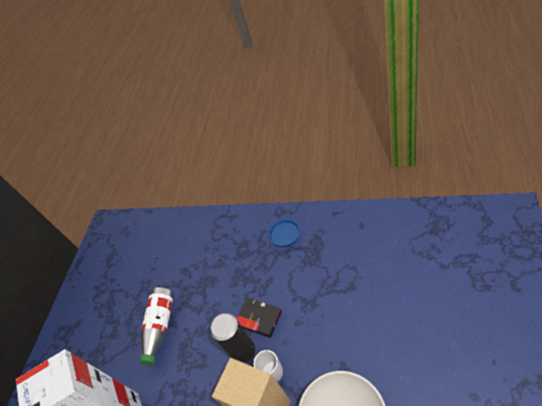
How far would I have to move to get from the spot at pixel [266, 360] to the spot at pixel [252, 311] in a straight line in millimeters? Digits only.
112
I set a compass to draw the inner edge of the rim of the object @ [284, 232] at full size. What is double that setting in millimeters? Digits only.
72
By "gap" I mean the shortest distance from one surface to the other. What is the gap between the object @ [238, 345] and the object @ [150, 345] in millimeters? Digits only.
147
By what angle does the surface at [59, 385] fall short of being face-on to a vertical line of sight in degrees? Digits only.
0
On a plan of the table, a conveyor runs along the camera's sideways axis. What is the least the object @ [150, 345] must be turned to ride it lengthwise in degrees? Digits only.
87
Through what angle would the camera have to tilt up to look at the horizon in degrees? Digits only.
49
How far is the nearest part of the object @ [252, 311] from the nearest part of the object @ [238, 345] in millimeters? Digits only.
17
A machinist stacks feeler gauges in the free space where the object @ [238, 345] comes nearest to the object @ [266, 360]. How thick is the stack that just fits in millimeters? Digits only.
29
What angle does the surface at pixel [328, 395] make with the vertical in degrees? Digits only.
43
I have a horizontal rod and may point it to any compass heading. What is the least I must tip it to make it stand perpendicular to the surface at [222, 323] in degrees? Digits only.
90
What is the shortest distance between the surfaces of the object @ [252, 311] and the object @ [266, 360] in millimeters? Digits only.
48
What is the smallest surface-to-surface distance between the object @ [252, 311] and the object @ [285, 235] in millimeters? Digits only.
146
